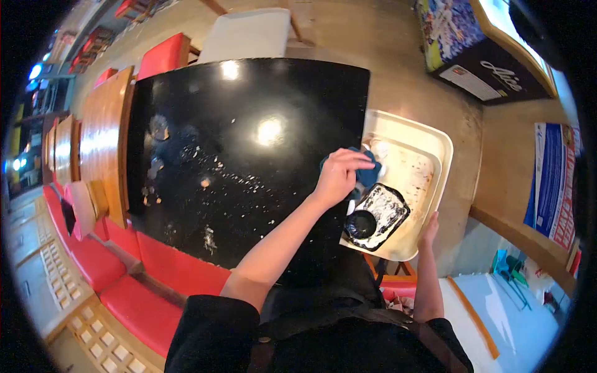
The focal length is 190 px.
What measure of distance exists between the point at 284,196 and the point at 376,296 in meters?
0.34

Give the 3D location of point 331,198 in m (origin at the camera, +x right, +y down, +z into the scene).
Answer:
(0.064, 0.002, 0.347)

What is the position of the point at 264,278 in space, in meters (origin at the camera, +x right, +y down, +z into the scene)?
(-0.056, 0.143, 0.312)

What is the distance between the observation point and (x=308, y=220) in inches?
13.70

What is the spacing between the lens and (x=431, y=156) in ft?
1.41

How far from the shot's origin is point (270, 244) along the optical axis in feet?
1.05

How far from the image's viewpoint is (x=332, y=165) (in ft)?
1.09

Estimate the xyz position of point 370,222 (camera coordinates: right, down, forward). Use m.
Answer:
(0.222, 0.075, 0.536)

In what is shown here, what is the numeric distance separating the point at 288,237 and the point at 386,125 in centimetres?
39.6

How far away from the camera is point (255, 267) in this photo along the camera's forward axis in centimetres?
30.6

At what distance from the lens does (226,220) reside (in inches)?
19.22

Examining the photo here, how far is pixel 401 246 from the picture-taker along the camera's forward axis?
20.41 inches

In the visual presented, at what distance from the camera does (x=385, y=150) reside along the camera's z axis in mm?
471

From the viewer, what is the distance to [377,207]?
521 mm

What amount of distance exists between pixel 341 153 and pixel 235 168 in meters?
0.25
